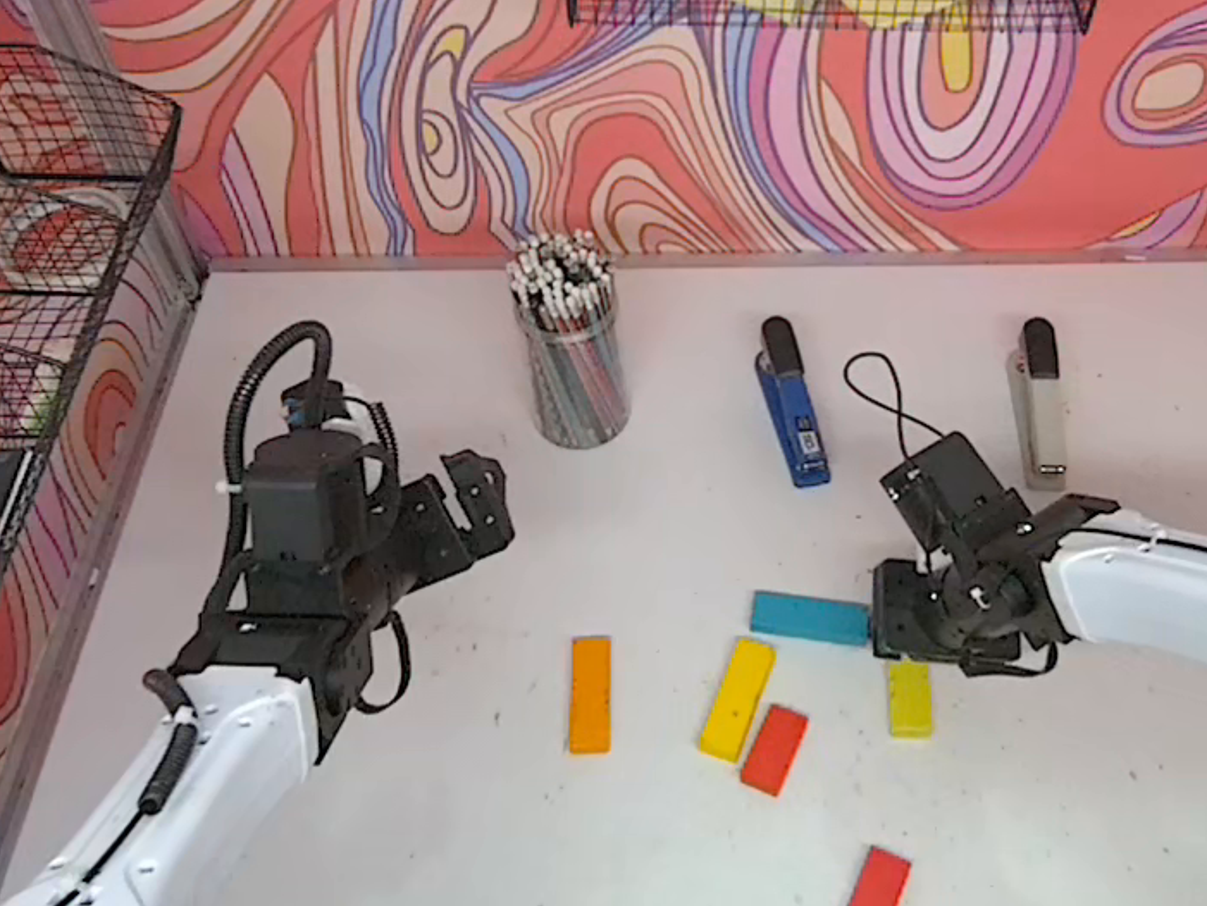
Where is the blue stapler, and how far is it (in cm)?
(782, 362), 109.1 cm
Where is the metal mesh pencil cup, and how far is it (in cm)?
(565, 286), 95.6 cm
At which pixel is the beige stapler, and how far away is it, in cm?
(1040, 400), 107.8 cm
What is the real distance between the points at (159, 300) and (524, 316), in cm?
47.6
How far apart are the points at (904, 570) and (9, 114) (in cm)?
77.1
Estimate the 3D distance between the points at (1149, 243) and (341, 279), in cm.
81.2
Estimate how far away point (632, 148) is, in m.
1.171
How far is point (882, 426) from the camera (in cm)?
108.7
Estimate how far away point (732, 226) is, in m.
1.247
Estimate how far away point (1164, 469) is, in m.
1.075
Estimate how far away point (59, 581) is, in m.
1.051
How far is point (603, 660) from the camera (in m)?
0.954
